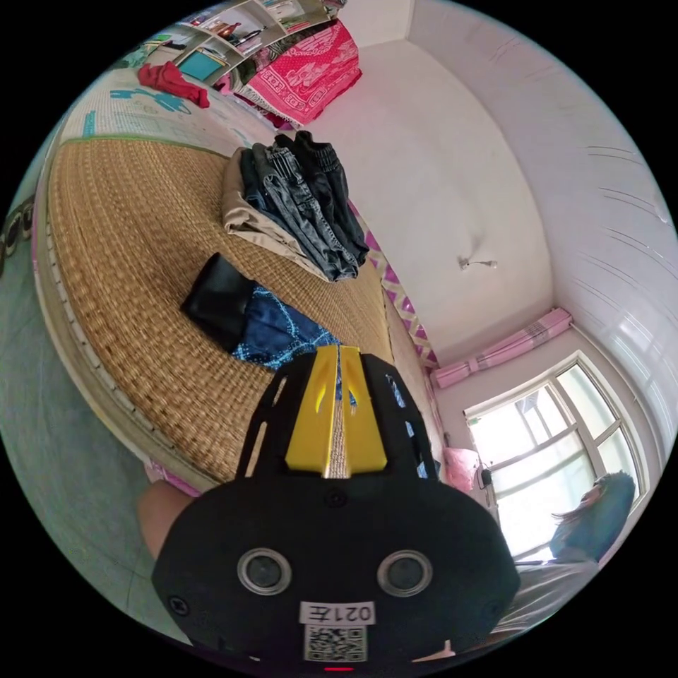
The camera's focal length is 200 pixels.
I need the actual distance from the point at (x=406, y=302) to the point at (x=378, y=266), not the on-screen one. 50.4 cm
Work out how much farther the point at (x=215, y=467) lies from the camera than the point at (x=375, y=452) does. 6.8 cm
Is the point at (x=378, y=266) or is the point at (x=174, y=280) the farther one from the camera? the point at (x=378, y=266)
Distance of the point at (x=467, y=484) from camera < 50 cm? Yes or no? no
